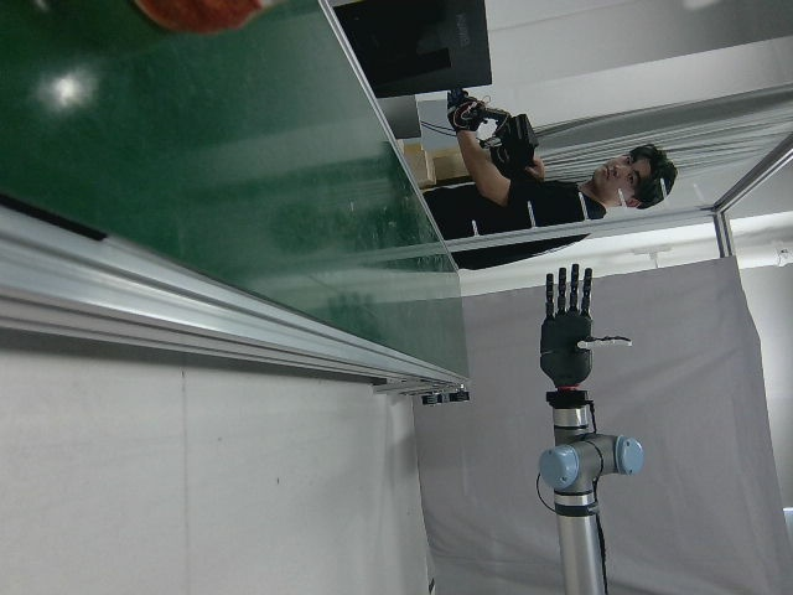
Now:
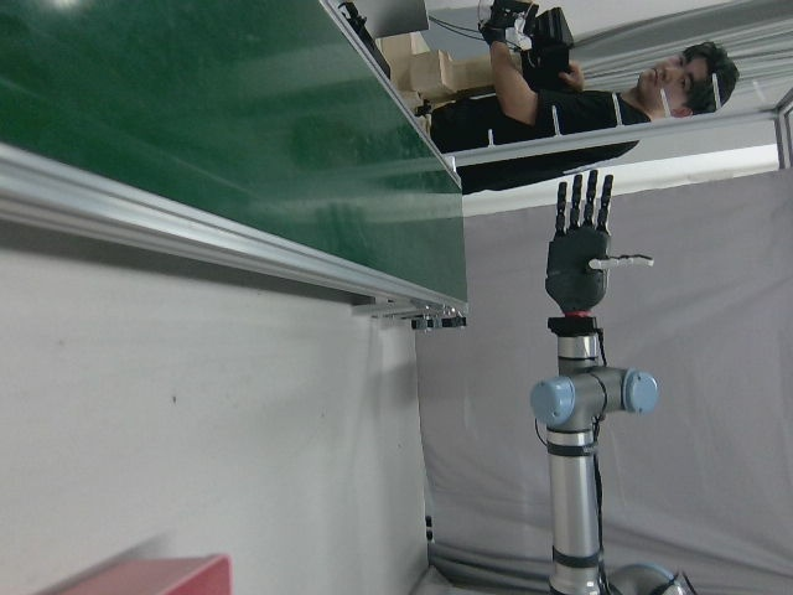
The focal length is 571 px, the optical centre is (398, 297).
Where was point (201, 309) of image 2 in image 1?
[289, 401]
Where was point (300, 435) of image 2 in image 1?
[347, 507]
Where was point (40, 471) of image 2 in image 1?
[211, 547]
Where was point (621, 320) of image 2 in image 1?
[599, 389]
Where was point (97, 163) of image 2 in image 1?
[354, 331]
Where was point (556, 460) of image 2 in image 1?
[564, 520]
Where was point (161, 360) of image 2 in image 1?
[270, 448]
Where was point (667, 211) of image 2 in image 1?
[632, 294]
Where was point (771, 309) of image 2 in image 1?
[724, 377]
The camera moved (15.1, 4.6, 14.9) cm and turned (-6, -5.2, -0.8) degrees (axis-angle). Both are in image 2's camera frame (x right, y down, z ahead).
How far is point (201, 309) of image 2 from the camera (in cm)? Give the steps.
In image 1: (289, 401)
Lens distortion: small
With the camera's turn undone = (289, 401) rotated by (6, 5.2, 0.8) degrees = (342, 338)
Disparity in x = 342 − 201 = 141 px
Pixels from centre = 342 − 398 = -56 px
Depth = (focal length × move right − pixels from centre × move ahead) / disparity = (571 × 15.1 − (-56) × 14.9) / 141 = (8622.1 − (-834.4)) / 141 = 9456.5 / 141 = 67.1 cm
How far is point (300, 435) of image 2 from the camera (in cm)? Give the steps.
In image 1: (347, 507)
Lens distortion: small
With the camera's turn undone = (347, 507) rotated by (6, 5.2, 0.8) degrees = (397, 440)
Disparity in x = 397 − 300 = 97 px
Pixels from centre = 397 − 398 = -1 px
Depth = (focal length × move right − pixels from centre × move ahead) / disparity = (571 × 15.1 − (-1) × 14.9) / 97 = (8622.1 − (-14.9)) / 97 = 8637 / 97 = 89.0 cm
